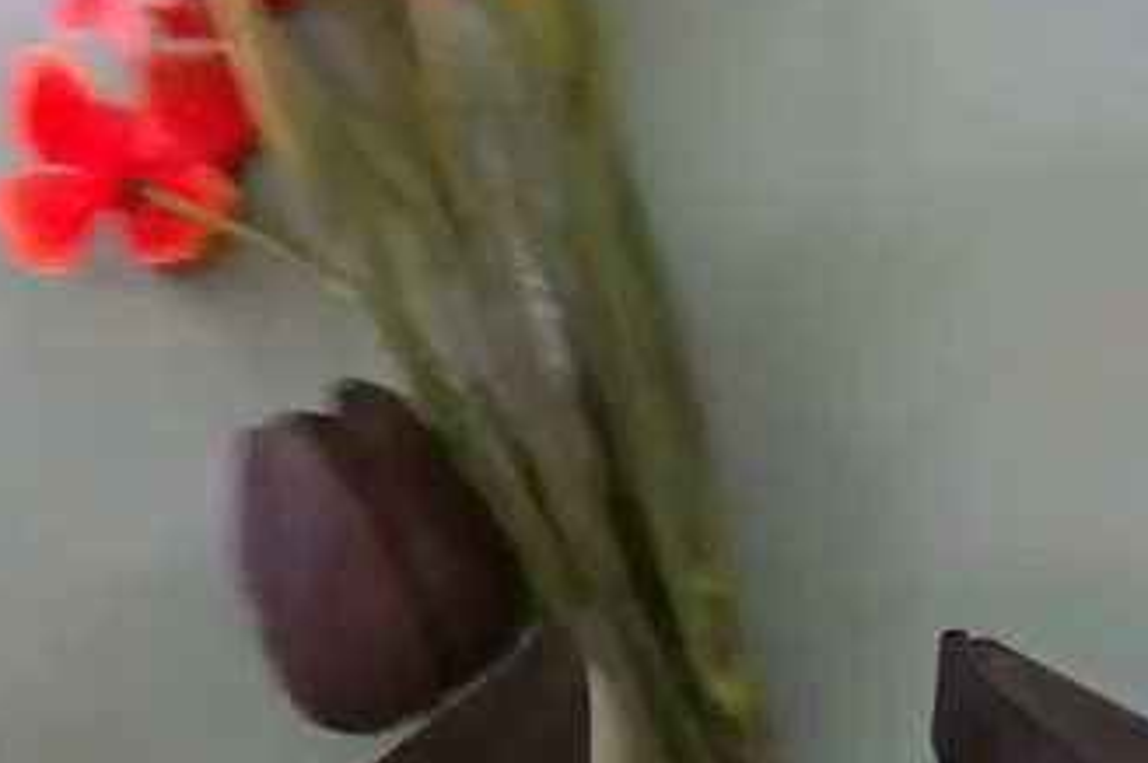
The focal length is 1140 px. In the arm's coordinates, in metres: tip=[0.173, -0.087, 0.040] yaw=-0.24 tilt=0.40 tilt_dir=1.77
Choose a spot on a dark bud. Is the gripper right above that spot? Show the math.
Dark bud: pixel (358, 558)
Going straight down, the gripper lands at: (804, 619)
Offset right in the image ≈ -0.055 m
Offset up in the image ≈ 0.010 m
Image right, in the arm's axes = (cos(yaw), sin(yaw)) = (cos(-0.24), sin(-0.24)) = (0.971, -0.238)
Image up, in the arm's axes = (-sin(yaw), cos(yaw)) = (0.238, 0.971)
Move = offset right × image right + offset up × image up = -0.055 × (0.971, -0.238) + 0.010 × (0.238, 0.971) = (-0.051, 0.023) m
New position = tip + move = (0.173, -0.087) + (-0.051, 0.023) = (0.122, -0.064) m
Length of the move = √((-0.051)² + 0.023²) = 0.056 m
Lined up (within 0.02 m)? 0.056 ≥ 0.02, so no
